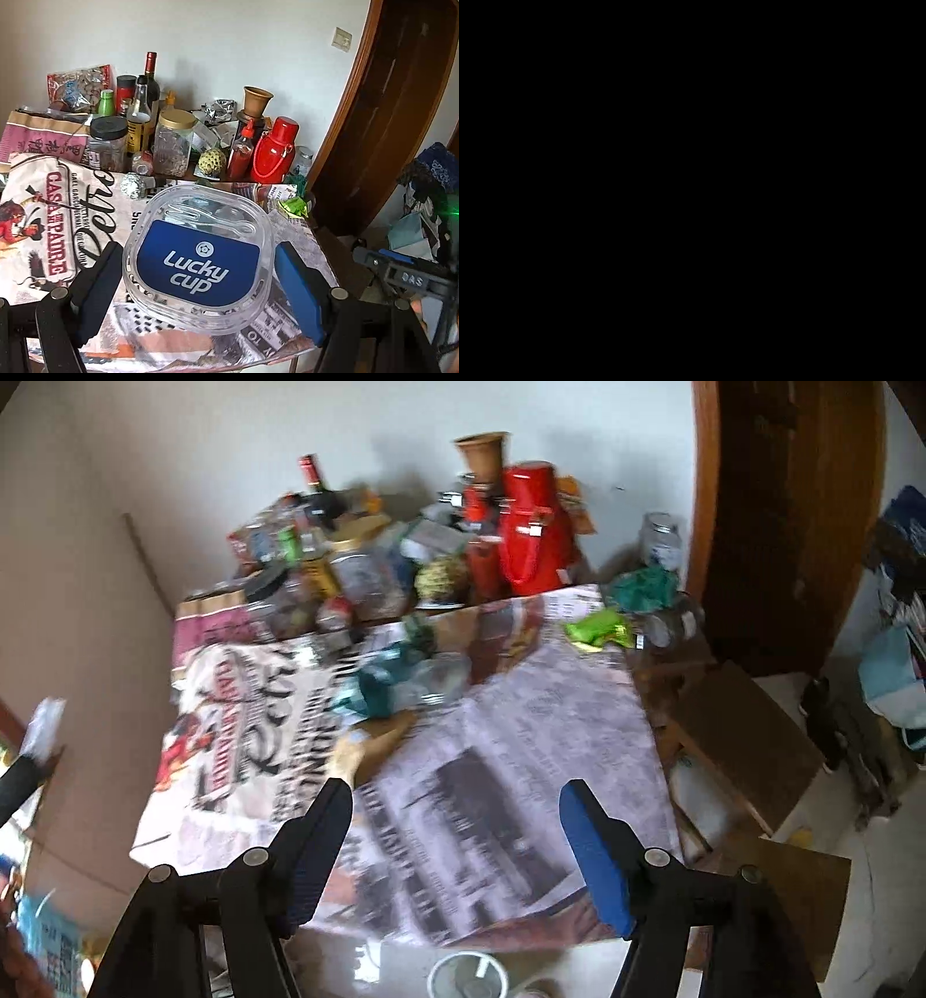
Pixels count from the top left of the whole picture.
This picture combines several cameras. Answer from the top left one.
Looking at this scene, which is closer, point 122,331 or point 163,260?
point 163,260

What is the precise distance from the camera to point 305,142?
1051mm

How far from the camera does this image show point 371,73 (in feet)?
4.698

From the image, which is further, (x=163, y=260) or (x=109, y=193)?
(x=109, y=193)

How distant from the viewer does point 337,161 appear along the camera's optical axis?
6.187ft

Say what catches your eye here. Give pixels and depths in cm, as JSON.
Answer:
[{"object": "worktop", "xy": [17, 244], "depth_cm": 31.5}, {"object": "lidded container", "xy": [198, 263], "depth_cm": 11.7}]

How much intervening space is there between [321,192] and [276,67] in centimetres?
150.8

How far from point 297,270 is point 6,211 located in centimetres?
55.7

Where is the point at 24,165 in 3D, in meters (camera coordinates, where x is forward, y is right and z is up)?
(0.385, -0.457, 0.047)

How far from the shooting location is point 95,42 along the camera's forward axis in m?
0.585

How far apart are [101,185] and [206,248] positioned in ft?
1.536

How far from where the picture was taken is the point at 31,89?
0.592 meters

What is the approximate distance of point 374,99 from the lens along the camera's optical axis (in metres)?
1.470

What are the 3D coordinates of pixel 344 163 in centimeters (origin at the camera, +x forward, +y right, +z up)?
(181.3, 96.4, 18.9)

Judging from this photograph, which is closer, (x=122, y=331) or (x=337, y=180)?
(x=122, y=331)

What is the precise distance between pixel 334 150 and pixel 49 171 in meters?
1.985

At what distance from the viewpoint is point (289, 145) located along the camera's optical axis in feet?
1.913

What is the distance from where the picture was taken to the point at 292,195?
0.650 meters
